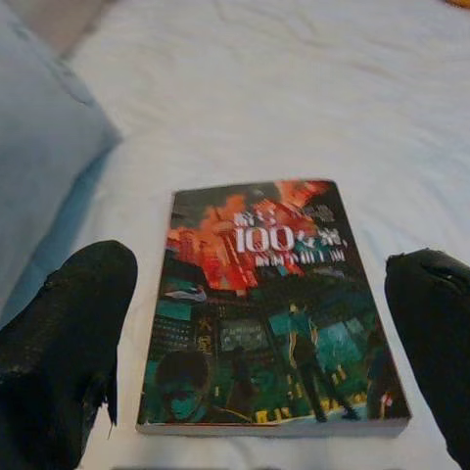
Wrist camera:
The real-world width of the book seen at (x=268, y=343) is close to fifteen centimetres.
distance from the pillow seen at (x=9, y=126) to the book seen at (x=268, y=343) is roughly twenty-one centimetres
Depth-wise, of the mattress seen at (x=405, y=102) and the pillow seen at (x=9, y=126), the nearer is the pillow.
